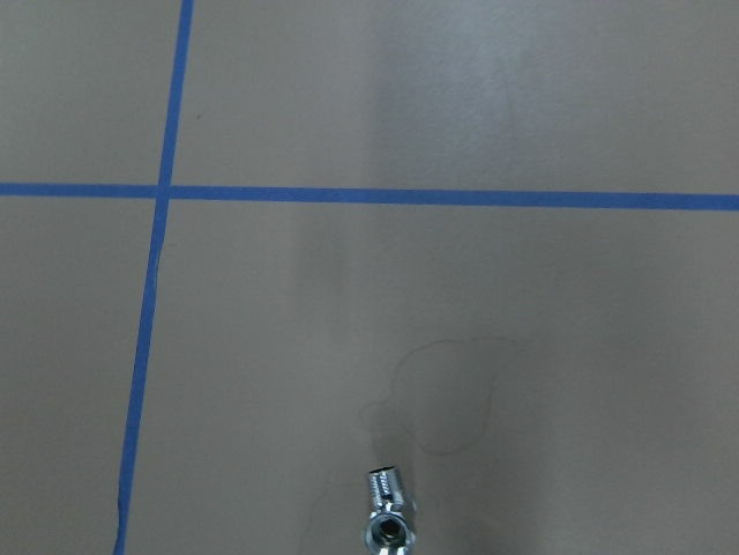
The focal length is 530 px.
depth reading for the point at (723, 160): 30.7 cm
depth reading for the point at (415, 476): 30.5 cm
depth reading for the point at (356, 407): 31.5 cm
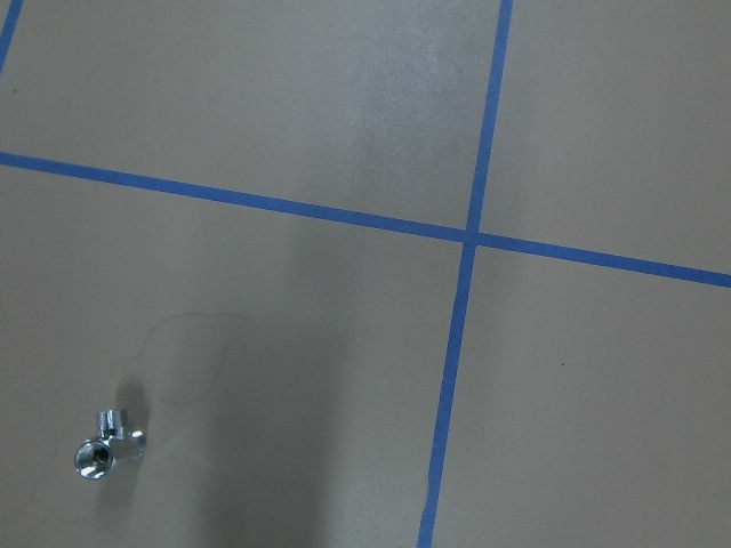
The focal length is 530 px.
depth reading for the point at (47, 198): 41.1 cm
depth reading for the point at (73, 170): 41.4 cm
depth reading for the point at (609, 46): 42.9 cm
